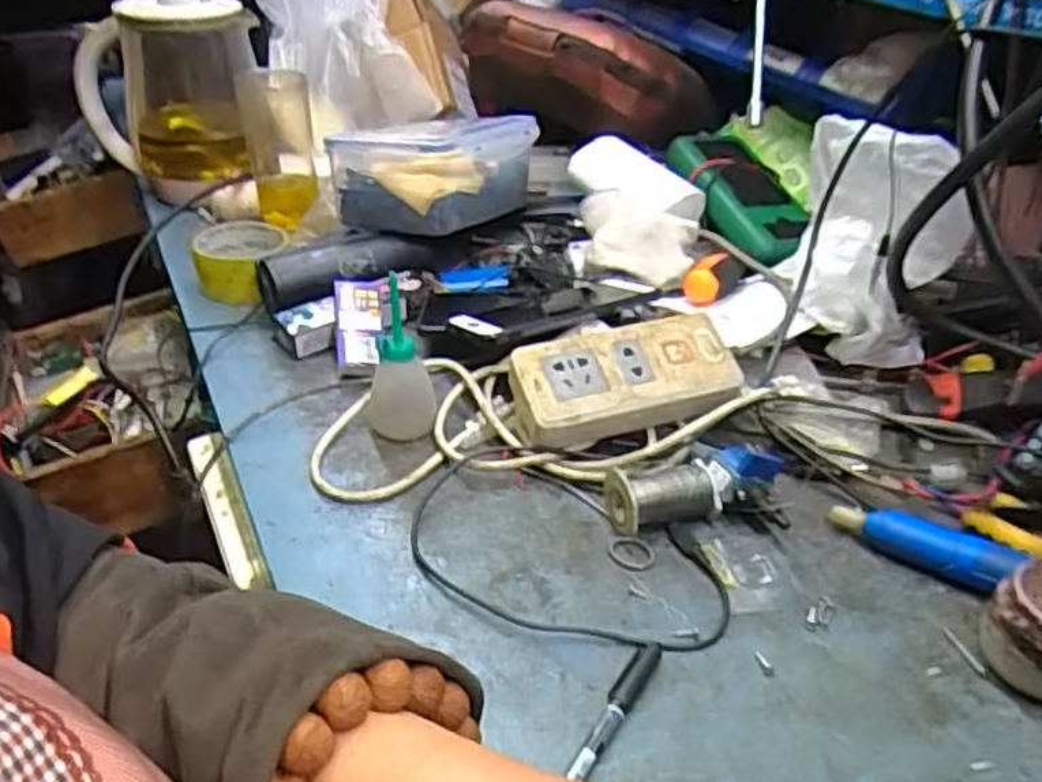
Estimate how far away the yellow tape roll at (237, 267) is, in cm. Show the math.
Edges: (191, 243), (286, 243)
Actual span ≈ 8.8 cm
Apparent span = 286 − 191 = 95 px
Focal length ≈ 850 px
Distance from the camera = focal length × actual span ÷ apparent span = 850 × 8.8 ÷ 95 = 78.7 cm
